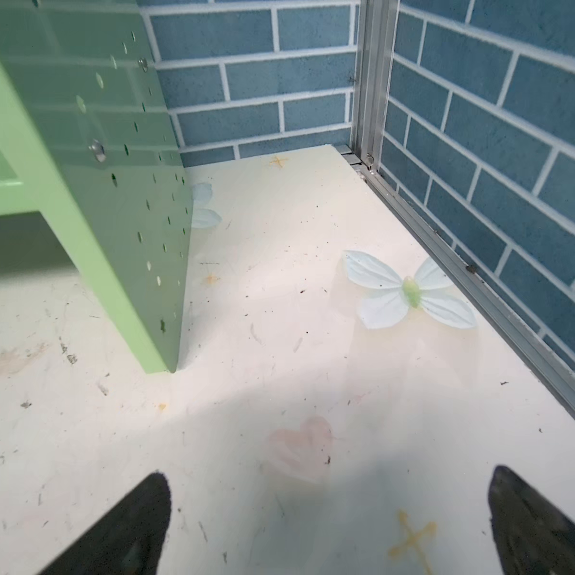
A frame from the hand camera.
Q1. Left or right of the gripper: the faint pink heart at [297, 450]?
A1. Left

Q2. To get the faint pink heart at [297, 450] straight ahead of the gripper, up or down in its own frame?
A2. Down

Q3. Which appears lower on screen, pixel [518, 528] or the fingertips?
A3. Pixel [518, 528]

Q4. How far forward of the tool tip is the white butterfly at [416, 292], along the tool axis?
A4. 17.2 cm

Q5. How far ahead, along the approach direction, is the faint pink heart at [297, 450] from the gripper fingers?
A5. 6.3 cm

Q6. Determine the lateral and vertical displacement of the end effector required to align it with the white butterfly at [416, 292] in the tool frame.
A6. Right: 7.7 cm, down: 2.4 cm

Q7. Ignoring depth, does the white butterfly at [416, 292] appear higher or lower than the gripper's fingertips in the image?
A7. Higher

